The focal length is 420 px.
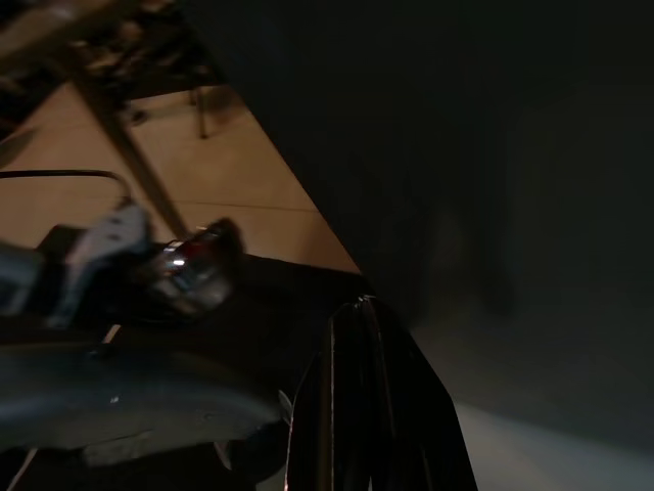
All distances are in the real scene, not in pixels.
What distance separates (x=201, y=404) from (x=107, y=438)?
7.6 centimetres

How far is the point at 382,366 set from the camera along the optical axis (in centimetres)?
8.0

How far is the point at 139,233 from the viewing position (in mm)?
336

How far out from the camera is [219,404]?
387mm

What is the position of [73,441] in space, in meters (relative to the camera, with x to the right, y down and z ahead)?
(-0.195, 0.154, 0.316)

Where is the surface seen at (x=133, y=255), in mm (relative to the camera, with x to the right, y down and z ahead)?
(-161, 12, 342)

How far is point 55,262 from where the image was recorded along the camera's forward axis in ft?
1.092

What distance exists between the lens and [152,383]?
13.02 inches

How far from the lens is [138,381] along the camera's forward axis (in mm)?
322

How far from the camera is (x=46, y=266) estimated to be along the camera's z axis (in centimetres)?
32.7

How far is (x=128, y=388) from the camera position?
31.6cm

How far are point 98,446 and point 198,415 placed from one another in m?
0.080

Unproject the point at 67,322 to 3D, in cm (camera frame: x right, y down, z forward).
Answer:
(-21.1, 6.7, 33.4)

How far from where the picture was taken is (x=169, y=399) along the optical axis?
13.52 inches
